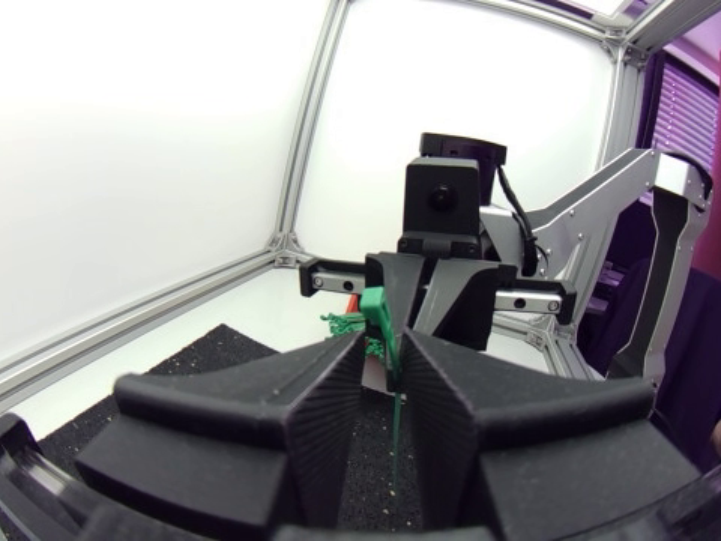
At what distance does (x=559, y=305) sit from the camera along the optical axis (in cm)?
16.3

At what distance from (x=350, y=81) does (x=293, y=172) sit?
263 millimetres

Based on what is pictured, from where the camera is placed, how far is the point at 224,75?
1.598ft

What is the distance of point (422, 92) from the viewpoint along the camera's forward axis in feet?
2.279

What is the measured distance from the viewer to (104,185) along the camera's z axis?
352 mm

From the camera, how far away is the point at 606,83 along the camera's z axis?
55.2cm

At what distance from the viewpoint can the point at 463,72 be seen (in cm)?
65.4

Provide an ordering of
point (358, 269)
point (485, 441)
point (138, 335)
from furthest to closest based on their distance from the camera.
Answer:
point (138, 335) > point (358, 269) > point (485, 441)

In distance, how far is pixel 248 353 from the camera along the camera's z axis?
47.1 centimetres

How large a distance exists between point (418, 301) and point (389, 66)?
73.2 centimetres

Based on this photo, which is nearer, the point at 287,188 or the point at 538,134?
the point at 538,134

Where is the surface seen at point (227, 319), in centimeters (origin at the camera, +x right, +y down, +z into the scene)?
(-23.3, 8.8, 56.2)

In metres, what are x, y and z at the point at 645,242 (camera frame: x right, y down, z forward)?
(1.515, -0.117, 1.348)

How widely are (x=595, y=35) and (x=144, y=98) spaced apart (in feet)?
2.960

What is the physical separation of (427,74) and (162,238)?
65.1 cm

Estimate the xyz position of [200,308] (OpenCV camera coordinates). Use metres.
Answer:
(-0.290, 0.073, 0.569)

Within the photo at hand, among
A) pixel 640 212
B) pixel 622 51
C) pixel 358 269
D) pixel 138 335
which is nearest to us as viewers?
pixel 358 269

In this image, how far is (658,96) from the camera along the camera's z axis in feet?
5.159

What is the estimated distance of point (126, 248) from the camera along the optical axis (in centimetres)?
42.9

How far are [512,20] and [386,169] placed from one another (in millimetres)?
490

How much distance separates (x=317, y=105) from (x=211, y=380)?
2.699 feet

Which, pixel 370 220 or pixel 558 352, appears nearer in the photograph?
pixel 558 352

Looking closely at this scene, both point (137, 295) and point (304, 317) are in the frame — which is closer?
point (137, 295)
